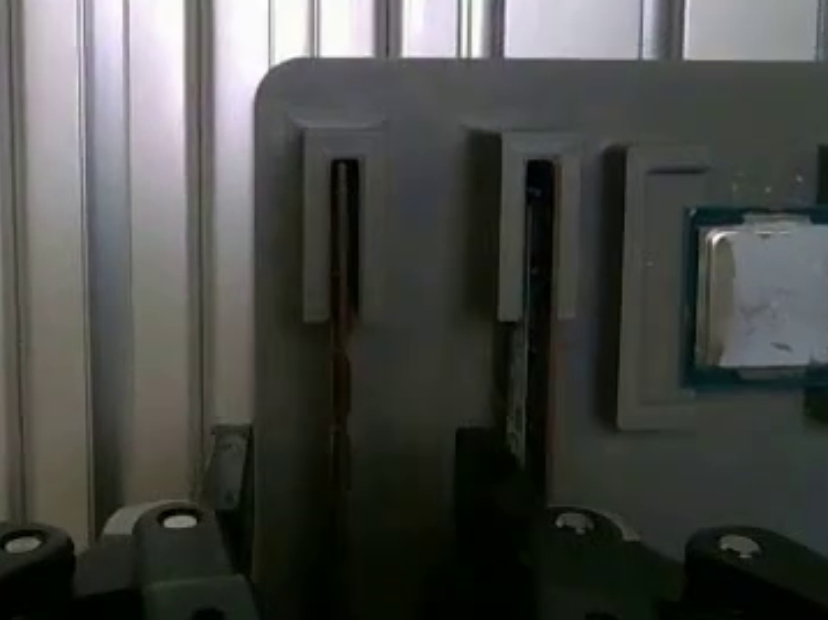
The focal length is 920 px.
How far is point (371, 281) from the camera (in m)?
0.169
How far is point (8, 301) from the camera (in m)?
0.195
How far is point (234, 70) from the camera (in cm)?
19.2
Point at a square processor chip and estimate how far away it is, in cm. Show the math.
Position in the image: (769, 308)
Edge pixels: (774, 211), (774, 385)
Size in pixels = 385 - 211 = 174 px
True size ~ 3.7 cm
Depth = focal length * true size / size in pixels = 920 * 3.7 / 174 = 19.6 cm
